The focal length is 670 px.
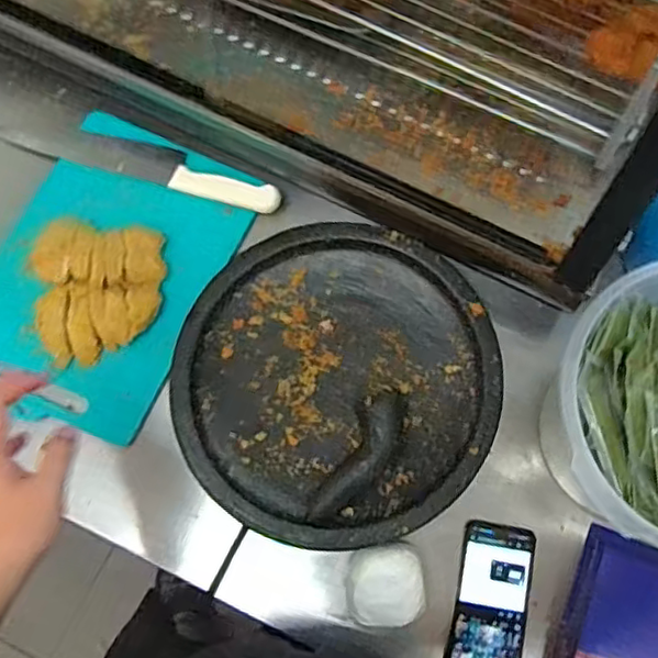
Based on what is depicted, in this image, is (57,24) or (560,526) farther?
(57,24)

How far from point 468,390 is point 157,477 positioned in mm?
380

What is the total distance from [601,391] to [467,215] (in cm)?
23.6

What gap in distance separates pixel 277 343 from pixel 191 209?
21.0 cm

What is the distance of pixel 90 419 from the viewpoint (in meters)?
0.798

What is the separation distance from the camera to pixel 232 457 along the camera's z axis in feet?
2.401

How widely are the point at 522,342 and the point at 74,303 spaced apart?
1.708 feet

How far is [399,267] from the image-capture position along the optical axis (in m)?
0.771

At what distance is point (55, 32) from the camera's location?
2.712 feet

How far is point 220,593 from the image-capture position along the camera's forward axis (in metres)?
0.750

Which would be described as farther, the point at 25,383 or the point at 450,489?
the point at 450,489

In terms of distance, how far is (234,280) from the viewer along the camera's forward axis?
0.773 metres

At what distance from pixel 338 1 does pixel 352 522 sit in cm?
53.3

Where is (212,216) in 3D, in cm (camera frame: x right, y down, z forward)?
(-13.9, -13.6, 84.2)

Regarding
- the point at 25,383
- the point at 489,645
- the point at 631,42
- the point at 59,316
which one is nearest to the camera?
the point at 631,42

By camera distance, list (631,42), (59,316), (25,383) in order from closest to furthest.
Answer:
(631,42) < (25,383) < (59,316)

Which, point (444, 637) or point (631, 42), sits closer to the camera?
point (631, 42)

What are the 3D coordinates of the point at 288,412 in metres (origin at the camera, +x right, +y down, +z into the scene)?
(-0.043, 0.091, 0.749)

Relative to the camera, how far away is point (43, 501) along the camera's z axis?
0.544m

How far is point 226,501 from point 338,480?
0.118 m

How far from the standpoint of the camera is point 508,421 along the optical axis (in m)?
0.791

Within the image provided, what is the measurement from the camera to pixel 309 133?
72.5cm

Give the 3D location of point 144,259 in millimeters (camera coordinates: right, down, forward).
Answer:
(-212, -81, 817)
